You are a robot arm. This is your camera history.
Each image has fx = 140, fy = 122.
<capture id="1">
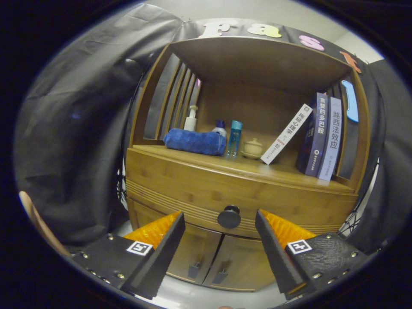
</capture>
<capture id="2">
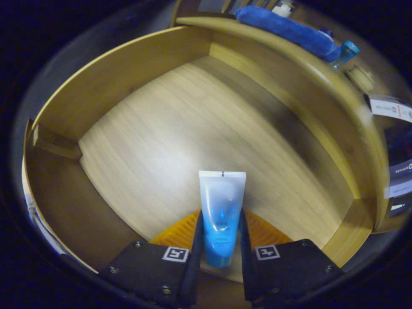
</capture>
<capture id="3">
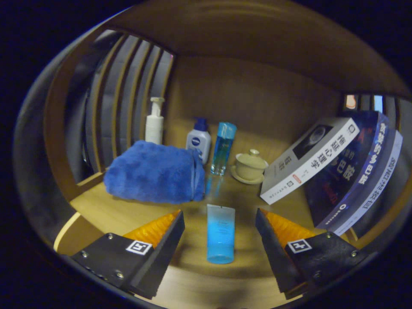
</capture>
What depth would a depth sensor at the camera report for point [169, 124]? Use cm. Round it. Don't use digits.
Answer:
forty-one centimetres
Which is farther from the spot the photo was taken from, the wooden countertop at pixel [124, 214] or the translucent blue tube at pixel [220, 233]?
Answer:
the wooden countertop
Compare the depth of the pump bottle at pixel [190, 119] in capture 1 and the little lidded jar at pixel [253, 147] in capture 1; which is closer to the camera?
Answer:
the little lidded jar
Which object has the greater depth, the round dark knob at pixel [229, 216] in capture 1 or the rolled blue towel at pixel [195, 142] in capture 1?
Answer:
the rolled blue towel
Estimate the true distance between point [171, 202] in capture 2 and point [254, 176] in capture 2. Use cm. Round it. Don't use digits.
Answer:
ten centimetres
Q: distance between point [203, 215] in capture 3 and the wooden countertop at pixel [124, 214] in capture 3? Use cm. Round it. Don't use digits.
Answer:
thirteen centimetres
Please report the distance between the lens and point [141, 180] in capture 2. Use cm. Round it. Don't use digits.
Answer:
sixteen centimetres
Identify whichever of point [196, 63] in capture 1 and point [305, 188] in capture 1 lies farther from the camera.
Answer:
point [196, 63] in capture 1
